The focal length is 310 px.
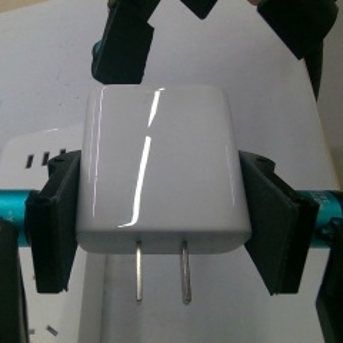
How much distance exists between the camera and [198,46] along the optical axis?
30.8cm

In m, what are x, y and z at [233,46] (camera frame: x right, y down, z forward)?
(0.056, -0.116, 0.297)

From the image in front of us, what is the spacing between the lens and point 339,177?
1.109 feet

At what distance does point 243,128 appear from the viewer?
0.803 ft

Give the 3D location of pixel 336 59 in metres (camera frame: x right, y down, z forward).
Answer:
(0.535, -0.369, 1.094)

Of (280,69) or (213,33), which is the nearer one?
(280,69)

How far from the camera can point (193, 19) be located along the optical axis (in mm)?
333

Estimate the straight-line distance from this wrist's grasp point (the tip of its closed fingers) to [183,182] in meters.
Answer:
0.04

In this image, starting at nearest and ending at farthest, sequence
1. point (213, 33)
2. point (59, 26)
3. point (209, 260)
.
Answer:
1. point (209, 260)
2. point (213, 33)
3. point (59, 26)

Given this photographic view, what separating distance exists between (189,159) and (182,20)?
299 millimetres

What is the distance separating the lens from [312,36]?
188 millimetres

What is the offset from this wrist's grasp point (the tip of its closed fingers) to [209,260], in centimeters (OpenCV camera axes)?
(2.8, 4.8, 8.2)

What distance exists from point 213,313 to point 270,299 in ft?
0.11

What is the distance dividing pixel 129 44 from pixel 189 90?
0.226 ft

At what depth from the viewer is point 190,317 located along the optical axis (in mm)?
180

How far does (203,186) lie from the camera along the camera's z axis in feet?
0.26

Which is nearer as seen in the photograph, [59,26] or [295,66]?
[295,66]

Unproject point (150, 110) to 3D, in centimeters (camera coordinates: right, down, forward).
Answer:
(-0.6, -1.8, 9.0)

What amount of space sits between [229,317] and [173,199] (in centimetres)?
12.8

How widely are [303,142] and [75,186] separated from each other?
19.1cm

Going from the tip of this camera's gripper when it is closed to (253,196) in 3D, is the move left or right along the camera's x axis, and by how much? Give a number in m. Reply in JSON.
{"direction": "right", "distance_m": 0.026}

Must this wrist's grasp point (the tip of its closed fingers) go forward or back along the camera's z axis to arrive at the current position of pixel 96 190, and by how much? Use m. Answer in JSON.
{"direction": "back", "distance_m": 0.037}

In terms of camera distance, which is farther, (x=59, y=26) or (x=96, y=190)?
(x=59, y=26)

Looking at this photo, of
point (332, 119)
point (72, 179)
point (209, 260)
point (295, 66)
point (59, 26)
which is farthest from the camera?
point (332, 119)

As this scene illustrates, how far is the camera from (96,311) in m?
0.18

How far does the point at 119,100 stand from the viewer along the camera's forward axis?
3.61 inches

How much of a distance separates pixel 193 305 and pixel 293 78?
0.19 meters
